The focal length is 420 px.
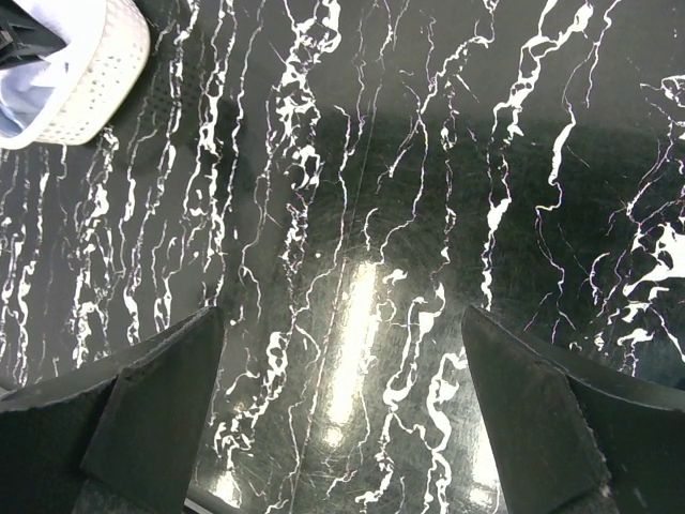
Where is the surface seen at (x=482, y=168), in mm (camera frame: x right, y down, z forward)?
(114, -78, 352)

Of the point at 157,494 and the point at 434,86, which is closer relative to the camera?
the point at 157,494

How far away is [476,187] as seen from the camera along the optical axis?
0.353m

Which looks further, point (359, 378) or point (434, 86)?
point (359, 378)

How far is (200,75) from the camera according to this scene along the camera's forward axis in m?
0.473

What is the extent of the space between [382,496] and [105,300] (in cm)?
41.1

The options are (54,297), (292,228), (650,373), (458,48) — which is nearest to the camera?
(650,373)

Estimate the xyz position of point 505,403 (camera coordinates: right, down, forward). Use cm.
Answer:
(4.2, 3.7, 11.0)

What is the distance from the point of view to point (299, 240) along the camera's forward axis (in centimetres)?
42.1

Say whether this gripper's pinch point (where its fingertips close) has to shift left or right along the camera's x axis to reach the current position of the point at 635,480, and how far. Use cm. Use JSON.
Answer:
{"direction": "right", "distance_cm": 4.5}

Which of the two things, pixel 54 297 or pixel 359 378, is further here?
pixel 54 297

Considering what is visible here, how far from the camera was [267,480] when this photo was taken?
43.6 cm

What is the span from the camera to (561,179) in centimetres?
32.8

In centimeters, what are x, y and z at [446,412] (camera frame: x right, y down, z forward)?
(8.7, 13.1, 36.2)

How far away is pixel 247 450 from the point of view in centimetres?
44.6

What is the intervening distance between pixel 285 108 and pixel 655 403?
16.56 inches

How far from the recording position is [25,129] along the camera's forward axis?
494 mm

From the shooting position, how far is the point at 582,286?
1.054 feet

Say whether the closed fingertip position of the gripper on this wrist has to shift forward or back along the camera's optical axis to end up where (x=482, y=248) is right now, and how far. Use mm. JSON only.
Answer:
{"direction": "forward", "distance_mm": 202}

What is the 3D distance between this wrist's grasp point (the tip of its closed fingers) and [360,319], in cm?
24.8

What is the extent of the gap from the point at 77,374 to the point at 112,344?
0.508m

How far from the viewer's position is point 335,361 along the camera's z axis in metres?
0.405

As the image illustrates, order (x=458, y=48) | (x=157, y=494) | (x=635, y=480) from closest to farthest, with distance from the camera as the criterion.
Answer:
(x=635, y=480) → (x=157, y=494) → (x=458, y=48)

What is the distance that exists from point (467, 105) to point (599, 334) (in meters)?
0.213

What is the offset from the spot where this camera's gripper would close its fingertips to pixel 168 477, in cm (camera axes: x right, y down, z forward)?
(-4.3, 3.4, -4.5)

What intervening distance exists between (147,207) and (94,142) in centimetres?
13.2

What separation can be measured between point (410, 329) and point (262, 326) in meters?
0.158
